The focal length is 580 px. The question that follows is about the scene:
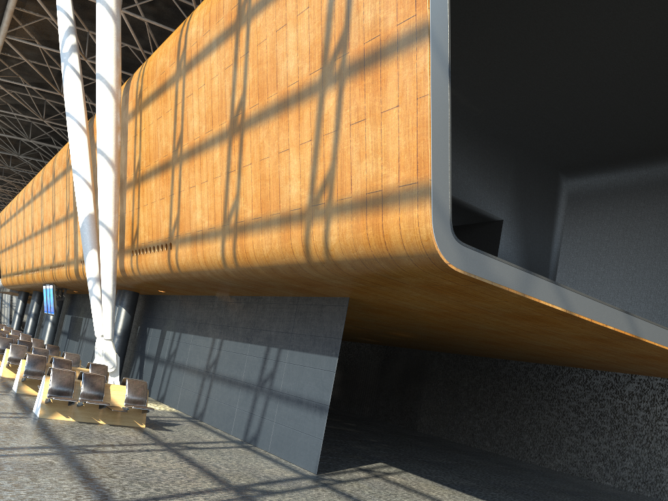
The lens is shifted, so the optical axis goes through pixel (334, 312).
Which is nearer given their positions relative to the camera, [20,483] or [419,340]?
[20,483]

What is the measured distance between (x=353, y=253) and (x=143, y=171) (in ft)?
26.9

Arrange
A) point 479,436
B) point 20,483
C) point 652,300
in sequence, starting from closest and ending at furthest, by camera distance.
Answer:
point 20,483, point 652,300, point 479,436

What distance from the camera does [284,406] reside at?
10789mm

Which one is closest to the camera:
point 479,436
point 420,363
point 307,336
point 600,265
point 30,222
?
point 307,336

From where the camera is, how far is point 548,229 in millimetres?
16816

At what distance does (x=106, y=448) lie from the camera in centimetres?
856

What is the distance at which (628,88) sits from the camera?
468 inches

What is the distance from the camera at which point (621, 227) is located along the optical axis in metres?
15.8

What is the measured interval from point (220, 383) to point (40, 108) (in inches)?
1614

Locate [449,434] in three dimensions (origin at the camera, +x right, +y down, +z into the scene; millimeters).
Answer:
(4248, 4470, 21101)

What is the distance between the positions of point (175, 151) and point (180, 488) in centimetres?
722

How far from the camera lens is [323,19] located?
726 centimetres

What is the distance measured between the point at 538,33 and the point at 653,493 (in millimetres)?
11905

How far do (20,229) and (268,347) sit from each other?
2432 centimetres

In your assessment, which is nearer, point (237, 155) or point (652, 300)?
point (237, 155)

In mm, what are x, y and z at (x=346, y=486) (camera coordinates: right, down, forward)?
(190, 2740, 9054)

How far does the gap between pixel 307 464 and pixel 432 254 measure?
5.17 m

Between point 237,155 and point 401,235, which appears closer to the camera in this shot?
point 401,235

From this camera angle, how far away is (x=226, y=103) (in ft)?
31.5

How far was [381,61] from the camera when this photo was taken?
6.40 m

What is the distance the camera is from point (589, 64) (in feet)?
36.7

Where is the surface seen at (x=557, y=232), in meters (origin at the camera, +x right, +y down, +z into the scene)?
(6.63, -2.39, 17.07)
